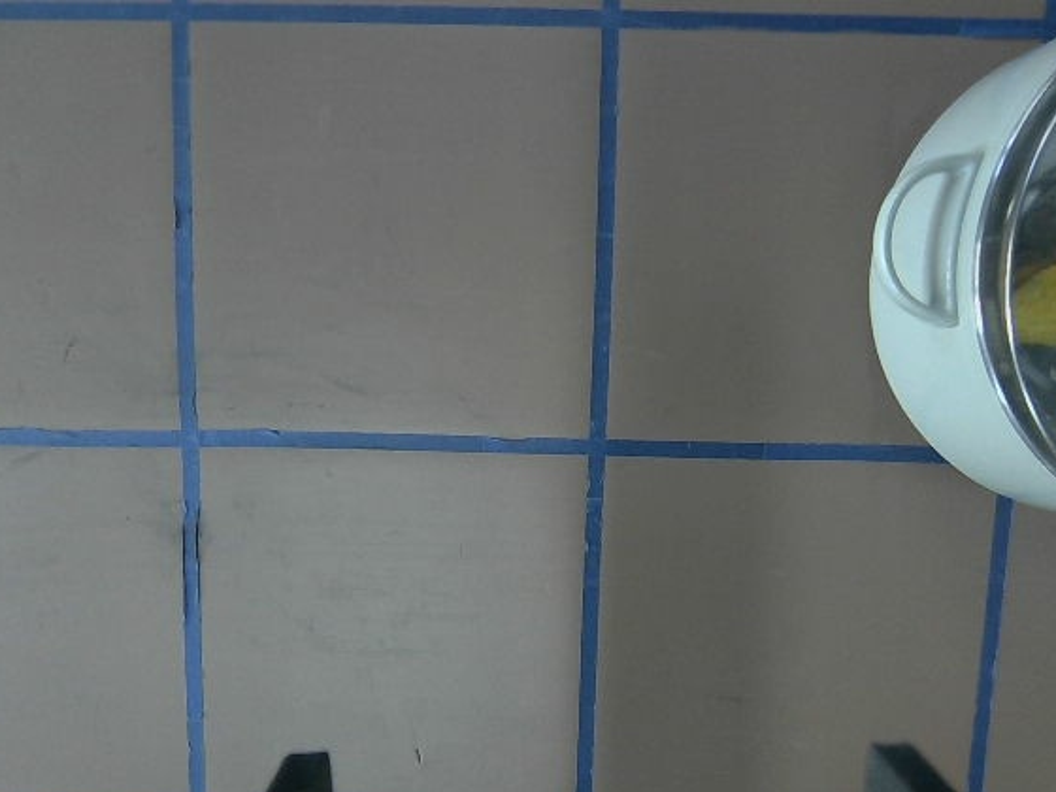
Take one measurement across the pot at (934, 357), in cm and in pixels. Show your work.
Actual size ~ 20.7 cm
Edges: (995, 70), (995, 491)
Apparent size = 491 - 70 = 421 px
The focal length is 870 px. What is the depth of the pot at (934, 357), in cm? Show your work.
Distance = focal length * actual size / apparent size = 870 * 20.7 / 421 = 42.8 cm
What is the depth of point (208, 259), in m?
0.502
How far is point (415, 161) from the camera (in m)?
0.493
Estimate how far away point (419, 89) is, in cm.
48.8
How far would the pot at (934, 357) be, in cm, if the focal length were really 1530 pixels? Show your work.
Distance = focal length * actual size / apparent size = 1530 * 20.7 / 421 = 75.2 cm
